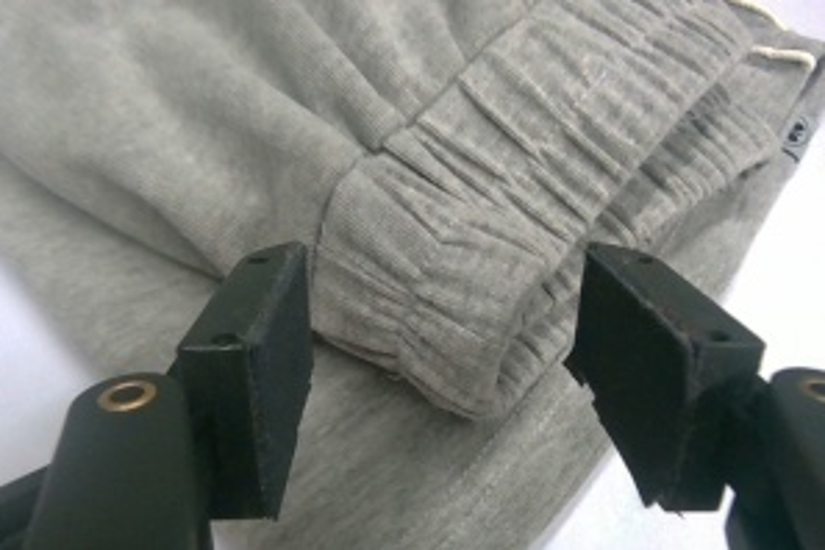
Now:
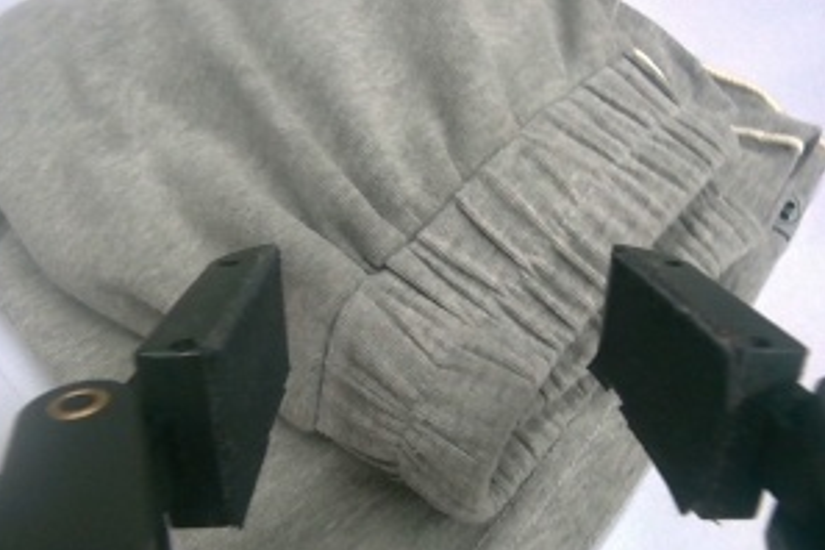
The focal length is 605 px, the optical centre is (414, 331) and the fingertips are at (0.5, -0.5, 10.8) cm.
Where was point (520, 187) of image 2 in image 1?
[529, 68]
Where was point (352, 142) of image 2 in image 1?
[346, 18]
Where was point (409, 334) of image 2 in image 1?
[411, 211]
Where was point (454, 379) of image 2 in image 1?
[461, 255]
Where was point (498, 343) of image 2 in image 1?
[507, 225]
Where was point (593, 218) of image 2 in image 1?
[606, 100]
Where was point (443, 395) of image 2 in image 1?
[449, 273]
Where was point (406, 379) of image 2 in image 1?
[408, 257]
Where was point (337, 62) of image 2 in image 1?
out of view
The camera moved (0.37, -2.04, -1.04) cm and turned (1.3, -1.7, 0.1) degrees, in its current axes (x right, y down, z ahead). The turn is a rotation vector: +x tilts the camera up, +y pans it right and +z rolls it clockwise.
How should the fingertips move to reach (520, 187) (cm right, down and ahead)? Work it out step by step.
Match in image 1: (529, 68)
Lens distortion: small
Without the rotation = (529, 68) rotated by (-1.3, 1.7, -0.1) degrees = (546, 82)
Disparity in y = 82 - 187 = -105 px
Pixels from centre = 82 - 331 = -249 px
Depth = (focal length * move down - pixels from centre * move ahead) / disparity = (605 * (-2.04) - (-249) * (-1.04)) / (-105) = (-1234.2 - 258.96) / (-105) = -1493.16 / (-105) = 14.2 cm
Right of the camera = (x - centre x) * depth / focal length = (520 - 414) * 14.2 / 605 = 2.5 cm
Down from the camera = (y - centre y) * depth / focal length = (187 - 331) * 14.2 / 605 = -3.4 cm
From the fingertips = (right, down, depth) - fingertips = (2.5, -3.4, 14.2) - (0.5, -0.5, 10.8) = (2.0, -2.9, 3.4) cm
Is that point where the fingertips would close? no
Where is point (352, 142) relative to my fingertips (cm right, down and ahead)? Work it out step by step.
Match in image 1: (346, 18)
Lens distortion: small
Without the rotation = (346, 18) rotated by (-1.3, 1.7, -0.1) degrees = (364, 36)
Disparity in y = 36 - 142 = -106 px
Pixels from centre = 36 - 331 = -295 px
Depth = (focal length * move down - pixels from centre * move ahead) / disparity = (605 * (-2.04) - (-295) * (-1.04)) / (-106) = (-1234.2 - 306.8) / (-106) = -1541 / (-106) = 14.5 cm
Right of the camera = (x - centre x) * depth / focal length = (352 - 414) * 14.5 / 605 = -1.5 cm
Down from the camera = (y - centre y) * depth / focal length = (142 - 331) * 14.5 / 605 = -4.5 cm
From the fingertips = (right, down, depth) - fingertips = (-1.5, -4.5, 14.5) - (0.5, -0.5, 10.8) = (-2.0, -4.0, 3.7) cm
Is that point where the fingertips would close? no
